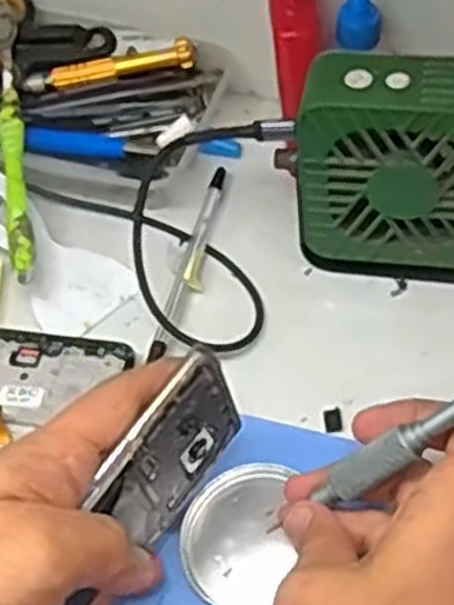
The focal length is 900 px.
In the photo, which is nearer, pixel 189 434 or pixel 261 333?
pixel 189 434

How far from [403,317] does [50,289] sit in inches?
7.14

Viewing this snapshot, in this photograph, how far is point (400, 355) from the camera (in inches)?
17.48

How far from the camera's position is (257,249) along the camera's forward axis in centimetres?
48.1

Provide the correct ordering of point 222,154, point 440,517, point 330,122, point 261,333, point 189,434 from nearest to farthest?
point 440,517 < point 189,434 < point 330,122 < point 261,333 < point 222,154

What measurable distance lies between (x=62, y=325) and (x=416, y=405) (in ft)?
0.643

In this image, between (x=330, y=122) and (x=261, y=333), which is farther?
(x=261, y=333)

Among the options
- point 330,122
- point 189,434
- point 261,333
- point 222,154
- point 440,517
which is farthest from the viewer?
point 222,154

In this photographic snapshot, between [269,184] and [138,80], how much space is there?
9.5 centimetres

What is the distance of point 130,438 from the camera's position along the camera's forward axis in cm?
30.8

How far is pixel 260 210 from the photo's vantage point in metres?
0.498

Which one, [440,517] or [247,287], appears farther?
[247,287]

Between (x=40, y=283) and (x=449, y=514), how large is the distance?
269 mm

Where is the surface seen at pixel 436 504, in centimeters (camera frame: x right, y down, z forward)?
(6.6, 6.4, 27.6)

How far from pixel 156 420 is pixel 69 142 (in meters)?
0.250

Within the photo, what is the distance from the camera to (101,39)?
0.534 metres

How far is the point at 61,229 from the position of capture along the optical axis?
1.654ft

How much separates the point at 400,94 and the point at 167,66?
17.7 centimetres

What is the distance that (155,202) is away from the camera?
0.507 meters

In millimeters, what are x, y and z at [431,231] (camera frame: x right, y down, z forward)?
(99, -34, 429)

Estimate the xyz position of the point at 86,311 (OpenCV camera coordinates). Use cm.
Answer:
(-7.1, 0.5, 46.9)

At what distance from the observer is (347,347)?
44.8 centimetres

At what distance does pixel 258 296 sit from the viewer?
1.515 feet
